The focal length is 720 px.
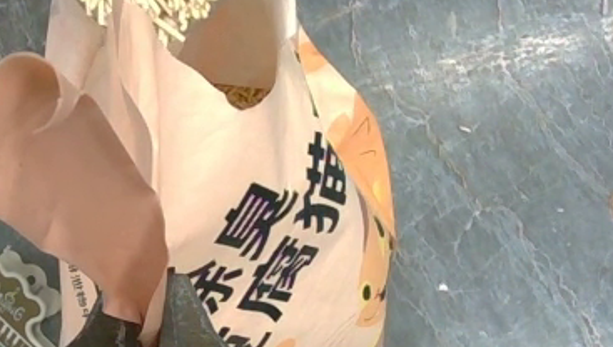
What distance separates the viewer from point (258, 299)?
20.8 cm

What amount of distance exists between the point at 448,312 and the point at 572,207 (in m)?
0.078

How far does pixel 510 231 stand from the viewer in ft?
1.247

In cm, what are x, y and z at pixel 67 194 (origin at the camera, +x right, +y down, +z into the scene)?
(-4.2, 0.4, 12.3)

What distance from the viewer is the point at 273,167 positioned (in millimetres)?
184

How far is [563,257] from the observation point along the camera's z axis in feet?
1.243

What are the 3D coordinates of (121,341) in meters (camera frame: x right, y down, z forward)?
(-0.026, 0.024, 0.099)

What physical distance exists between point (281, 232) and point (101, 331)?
0.325ft

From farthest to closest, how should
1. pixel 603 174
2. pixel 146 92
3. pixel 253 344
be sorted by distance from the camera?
pixel 603 174 → pixel 253 344 → pixel 146 92

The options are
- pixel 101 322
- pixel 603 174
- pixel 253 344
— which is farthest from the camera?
pixel 603 174

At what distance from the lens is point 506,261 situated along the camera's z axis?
37.9 cm

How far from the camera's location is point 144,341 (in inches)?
4.06

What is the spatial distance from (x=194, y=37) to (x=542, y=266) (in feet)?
0.887

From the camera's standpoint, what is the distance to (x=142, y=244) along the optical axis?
0.123m

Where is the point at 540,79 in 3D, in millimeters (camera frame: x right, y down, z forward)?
(112, -46, 386)

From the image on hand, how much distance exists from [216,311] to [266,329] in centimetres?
3.0

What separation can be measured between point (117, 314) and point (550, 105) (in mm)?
315

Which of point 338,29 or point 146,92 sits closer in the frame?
point 146,92

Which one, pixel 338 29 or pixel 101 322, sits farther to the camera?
pixel 338 29

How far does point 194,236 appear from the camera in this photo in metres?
0.165

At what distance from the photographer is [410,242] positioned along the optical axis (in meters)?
0.381

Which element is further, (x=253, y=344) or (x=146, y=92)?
(x=253, y=344)

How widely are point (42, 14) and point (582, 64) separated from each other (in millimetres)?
283
